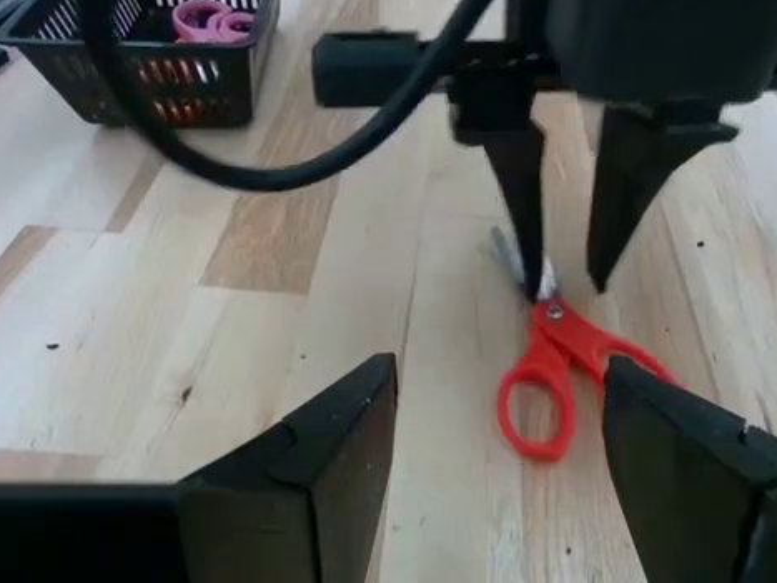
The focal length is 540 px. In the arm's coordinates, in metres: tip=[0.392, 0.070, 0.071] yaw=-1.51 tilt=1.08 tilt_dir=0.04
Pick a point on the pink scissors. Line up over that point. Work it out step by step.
Pink scissors: pixel (208, 24)
Where the gripper would land: (464, 519)
Offset right in the picture ≈ -0.158 m
Offset up in the picture ≈ 0.294 m
Picture right, in the arm's axes = (cos(yaw), sin(yaw)) = (cos(-1.51), sin(-1.51)) = (0.061, -0.998)
Picture up, in the arm's axes = (-sin(yaw), cos(yaw)) = (0.998, 0.061)
Move = offset right × picture right + offset up × picture up = -0.158 × (0.061, -0.998) + 0.294 × (0.998, 0.061) = (0.284, 0.176) m
Target = tip + move = (0.392, 0.070) + (0.284, 0.176) = (0.676, 0.246) m
Distance to move = √(0.284² + 0.176²) = 0.334 m
Already lined up (within 0.02 m)? 0.334 ≥ 0.02, so no
